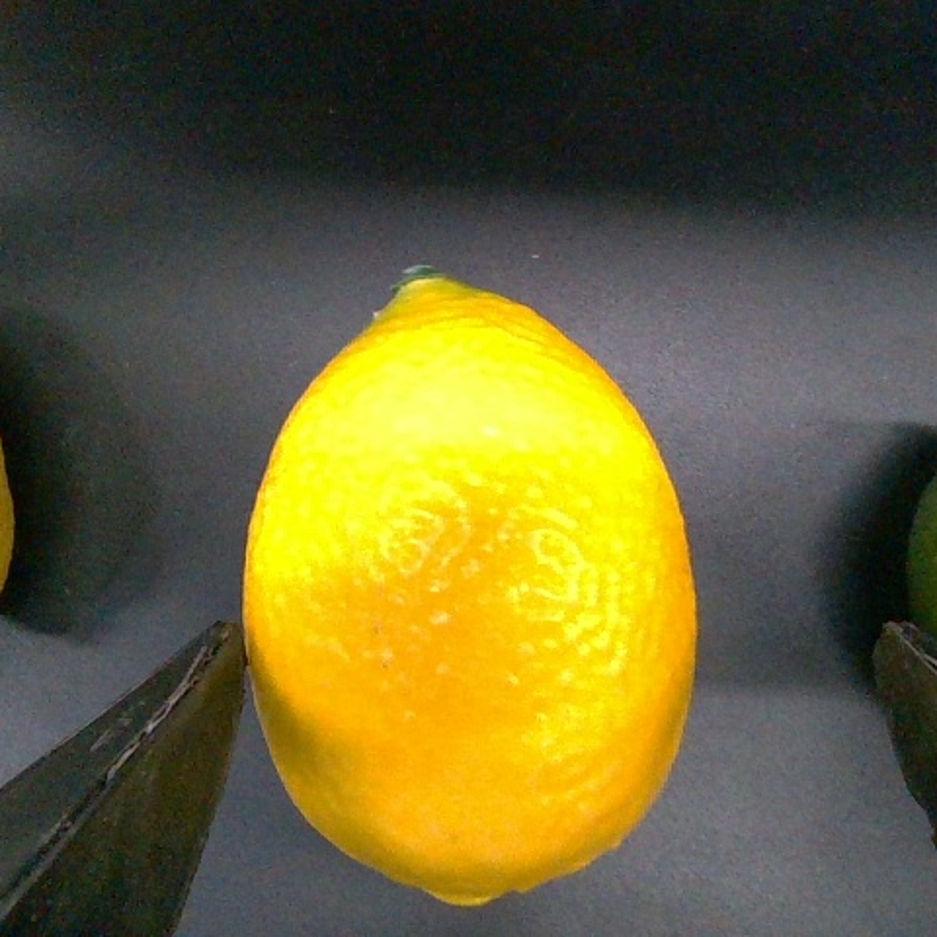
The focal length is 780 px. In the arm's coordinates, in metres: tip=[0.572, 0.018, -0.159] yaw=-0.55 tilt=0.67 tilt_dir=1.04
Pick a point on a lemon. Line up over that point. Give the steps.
Lemon: at (471, 604)
Going straight down, the gripper lands at: (552, 652)
Gap right in the picture ≈ -0.009 m
Gap up in the picture ≈ 0.006 m
Picture right, in the arm's axes = (cos(yaw), sin(yaw)) = (cos(-0.55), sin(-0.55)) = (0.853, -0.523)
Picture up, in the arm's axes = (-sin(yaw), cos(yaw)) = (0.523, 0.853)
Move = gap right × picture right + gap up × picture up = -0.009 × (0.853, -0.523) + 0.006 × (0.523, 0.853) = (-0.005, 0.010) m
Target = tip + move = (0.572, 0.018) + (-0.005, 0.010) = (0.567, 0.028) m
Length of the move = √((-0.005)² + 0.010²) = 0.011 m
Lined up already (within 0.02 m)? 0.011 < 0.02, so yes
